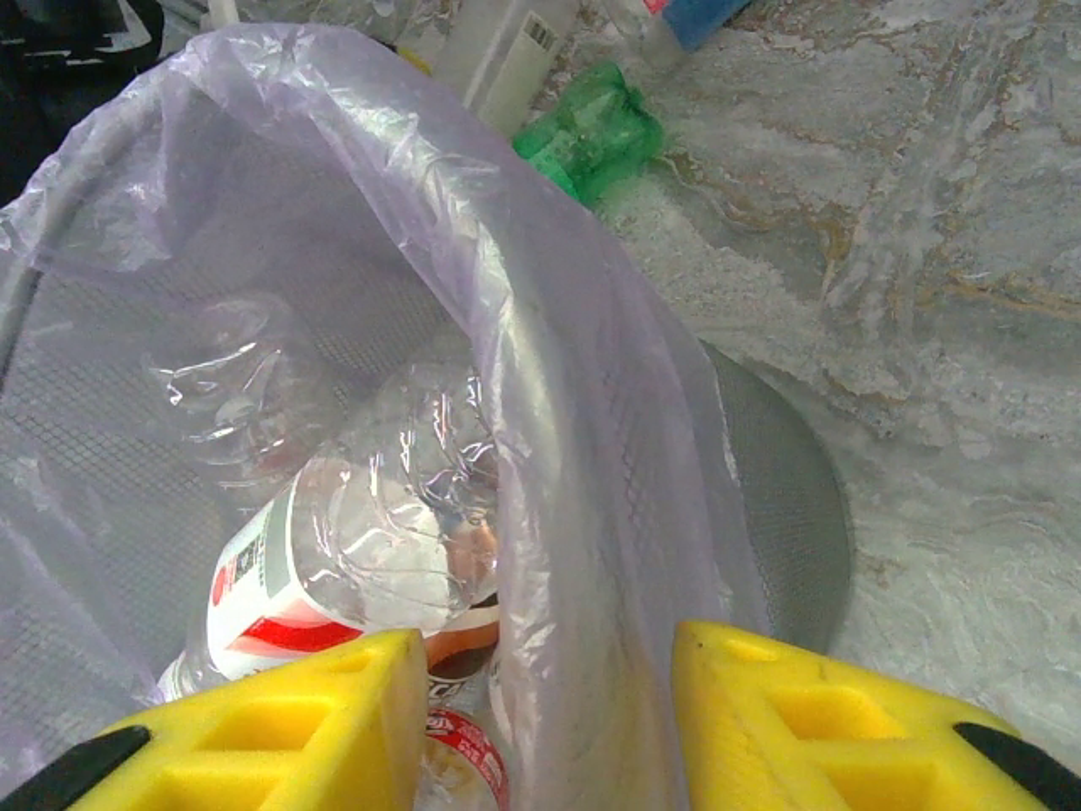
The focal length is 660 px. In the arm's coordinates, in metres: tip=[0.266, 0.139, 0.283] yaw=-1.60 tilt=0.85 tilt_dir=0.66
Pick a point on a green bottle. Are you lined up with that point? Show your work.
Green bottle: pixel (598, 134)
Where the gripper would land if lowered straight down: (881, 558)
Error right in the image ≈ -0.111 m
Error up in the image ≈ 0.233 m
Image right, in the arm's axes = (cos(yaw), sin(yaw)) = (cos(-1.60), sin(-1.60)) = (-0.029, -1.000)
Image up, in the arm's axes = (-sin(yaw), cos(yaw)) = (1.000, -0.029)
Move = error right × image right + error up × image up = -0.111 × (-0.029, -1.000) + 0.233 × (1.000, -0.029) = (0.236, 0.104) m
Target = tip + move = (0.266, 0.139) + (0.236, 0.104) = (0.502, 0.243) m
Length of the move = √(0.236² + 0.104²) = 0.258 m
Lined up (within 0.02 m)? 0.258 ≥ 0.02, so no
